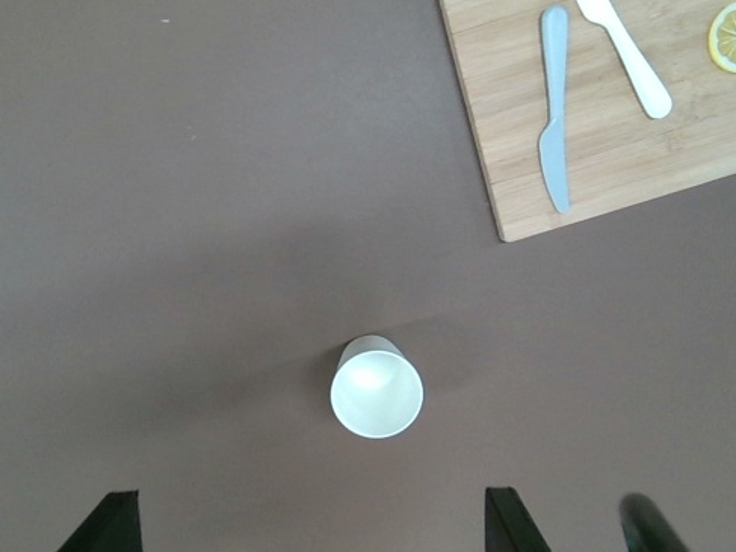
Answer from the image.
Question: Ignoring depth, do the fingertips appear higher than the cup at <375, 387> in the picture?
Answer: no

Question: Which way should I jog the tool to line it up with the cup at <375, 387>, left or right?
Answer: right

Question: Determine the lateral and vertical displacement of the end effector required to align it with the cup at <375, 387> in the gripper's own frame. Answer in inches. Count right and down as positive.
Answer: 1.5, 3.1

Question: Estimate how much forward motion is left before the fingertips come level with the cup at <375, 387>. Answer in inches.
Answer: 14.8

